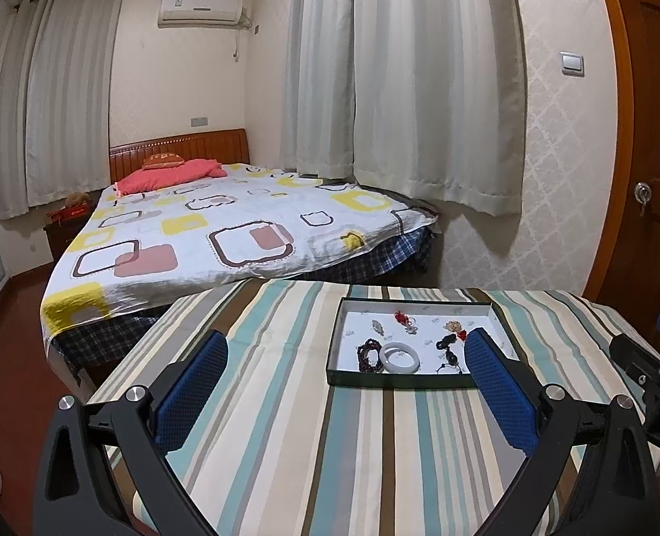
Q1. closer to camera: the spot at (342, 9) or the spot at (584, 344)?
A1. spot at (584, 344)

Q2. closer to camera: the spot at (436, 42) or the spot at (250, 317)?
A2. spot at (250, 317)

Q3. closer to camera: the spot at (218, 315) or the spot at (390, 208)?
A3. spot at (218, 315)

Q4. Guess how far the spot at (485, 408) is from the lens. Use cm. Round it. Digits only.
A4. 35

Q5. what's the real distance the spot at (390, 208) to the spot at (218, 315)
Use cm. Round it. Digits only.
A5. 85

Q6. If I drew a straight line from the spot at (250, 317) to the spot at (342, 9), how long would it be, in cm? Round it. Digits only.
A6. 153

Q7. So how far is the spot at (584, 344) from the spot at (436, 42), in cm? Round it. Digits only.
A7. 115

